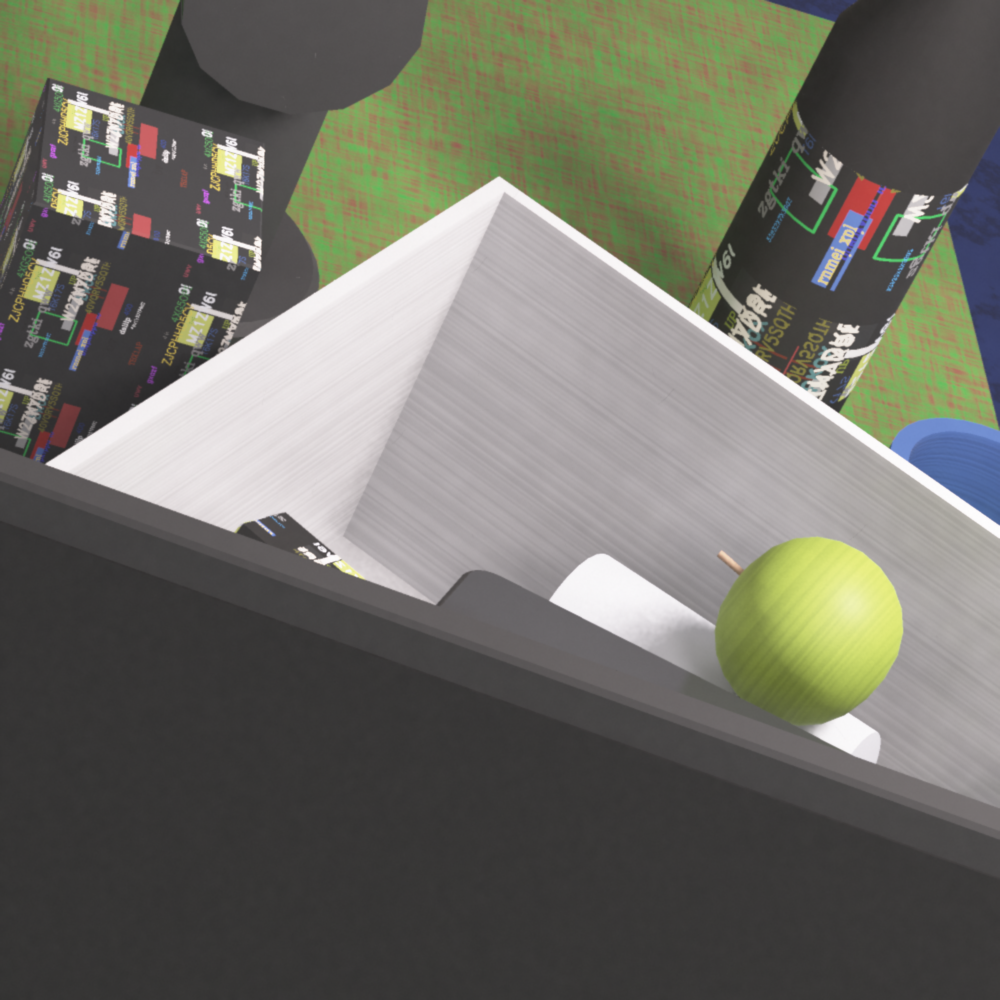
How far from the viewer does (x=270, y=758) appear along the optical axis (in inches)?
25.91

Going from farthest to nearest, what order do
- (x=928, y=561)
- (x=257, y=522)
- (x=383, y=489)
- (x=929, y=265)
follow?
(x=929, y=265) → (x=383, y=489) → (x=928, y=561) → (x=257, y=522)

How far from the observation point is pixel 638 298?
1.315m

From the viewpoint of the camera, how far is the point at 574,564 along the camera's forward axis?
1374 millimetres

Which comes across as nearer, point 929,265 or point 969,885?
point 969,885

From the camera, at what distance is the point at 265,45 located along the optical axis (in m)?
1.367

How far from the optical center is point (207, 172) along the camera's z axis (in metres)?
1.216

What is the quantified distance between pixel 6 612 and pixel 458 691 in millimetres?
78

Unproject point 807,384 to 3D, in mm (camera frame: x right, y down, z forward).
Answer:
(124, -47, 1531)

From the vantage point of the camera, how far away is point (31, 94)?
1.572m

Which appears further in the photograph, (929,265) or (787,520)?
(929,265)

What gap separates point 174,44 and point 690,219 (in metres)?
0.353

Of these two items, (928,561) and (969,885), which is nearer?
(969,885)

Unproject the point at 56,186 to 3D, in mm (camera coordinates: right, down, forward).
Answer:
(-138, -97, 1179)

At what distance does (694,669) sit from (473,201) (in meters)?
0.183

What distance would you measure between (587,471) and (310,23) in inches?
7.45

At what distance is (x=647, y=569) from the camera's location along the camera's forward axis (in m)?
1.359

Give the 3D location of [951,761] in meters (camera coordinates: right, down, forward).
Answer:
(0.158, 0.091, 1.325)

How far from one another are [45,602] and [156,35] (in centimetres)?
102.6

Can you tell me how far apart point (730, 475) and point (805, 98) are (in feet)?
0.725

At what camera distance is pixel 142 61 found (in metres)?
1.622

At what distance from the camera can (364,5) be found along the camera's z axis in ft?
4.458

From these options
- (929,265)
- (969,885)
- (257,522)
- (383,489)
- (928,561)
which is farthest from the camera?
(929,265)
